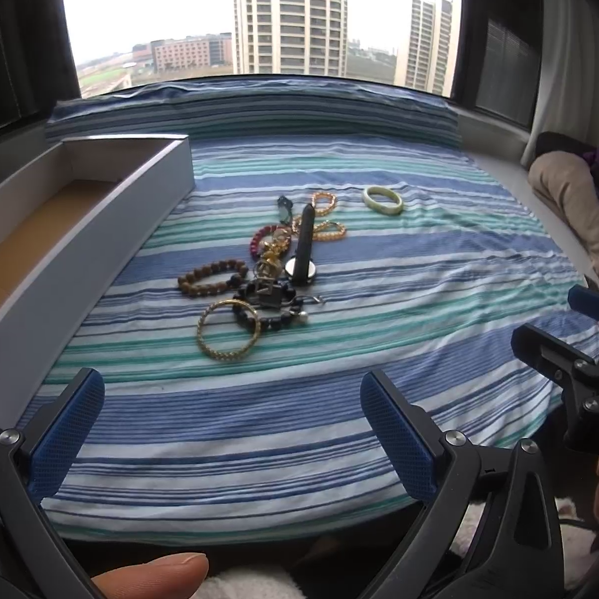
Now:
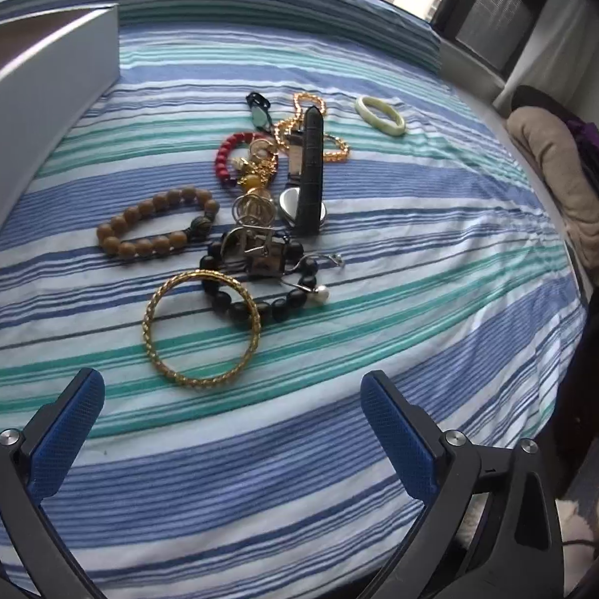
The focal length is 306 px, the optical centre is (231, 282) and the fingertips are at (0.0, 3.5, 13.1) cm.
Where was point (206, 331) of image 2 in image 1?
[232, 332]
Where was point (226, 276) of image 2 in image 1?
[245, 303]
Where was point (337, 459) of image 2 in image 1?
[302, 414]
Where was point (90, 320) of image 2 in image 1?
[168, 322]
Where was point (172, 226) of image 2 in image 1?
[221, 279]
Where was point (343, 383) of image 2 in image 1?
[312, 367]
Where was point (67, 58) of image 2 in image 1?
[160, 176]
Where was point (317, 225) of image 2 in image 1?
[307, 280]
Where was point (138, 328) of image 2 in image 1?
[195, 328]
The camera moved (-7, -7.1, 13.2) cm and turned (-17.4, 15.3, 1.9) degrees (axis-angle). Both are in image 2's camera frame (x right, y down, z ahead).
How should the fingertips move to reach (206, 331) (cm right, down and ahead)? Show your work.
In image 1: (232, 332)
Lens distortion: small
Without the rotation = (232, 332) rotated by (17.4, -15.3, -1.9) degrees = (148, 239)
Shift in y = 239 − 331 = -92 px
Pixels from centre = 239 − 282 = -43 px
Depth = (focal length × move down − pixels from centre × move ahead) ÷ shift = (306 × (-7.1) − (-43) × 13.2) ÷ (-92) = (-2172.6 − (-567.6)) ÷ (-92) = -1605 ÷ (-92) = 17.4 cm
Right of the camera = (x − centre x) × depth ÷ focal length = (206 − 231) × 17.4 ÷ 306 = -1.4 cm
Down from the camera = (y − centre y) × depth ÷ focal length = (331 − 282) × 17.4 ÷ 306 = 2.8 cm
From the fingertips = (right, down, depth) − fingertips = (-1.4, 2.8, 17.4) − (0.0, 3.5, 13.1) = (-1.4, -0.7, 4.3) cm
Between the fingers? no
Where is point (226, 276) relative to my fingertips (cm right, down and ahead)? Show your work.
In image 1: (245, 303)
Lens distortion: small
Without the rotation = (245, 303) rotated by (17.4, -15.3, -1.9) degrees = (160, 208)
Shift in y = 208 − 276 = -68 px
Pixels from centre = 208 − 282 = -74 px
Depth = (focal length × move down − pixels from centre × move ahead) ÷ shift = (306 × (-7.1) − (-74) × 13.2) ÷ (-68) = (-2172.6 − (-976.8)) ÷ (-68) = -1195.8 ÷ (-68) = 17.6 cm
Right of the camera = (x − centre x) × depth ÷ focal length = (226 − 231) × 17.6 ÷ 306 = -0.3 cm
Down from the camera = (y − centre y) × depth ÷ focal length = (276 − 282) × 17.6 ÷ 306 = -0.3 cm
From the fingertips = (right, down, depth) − fingertips = (-0.3, -0.3, 17.6) − (0.0, 3.5, 13.1) = (-0.3, -3.8, 4.5) cm
Between the fingers? no
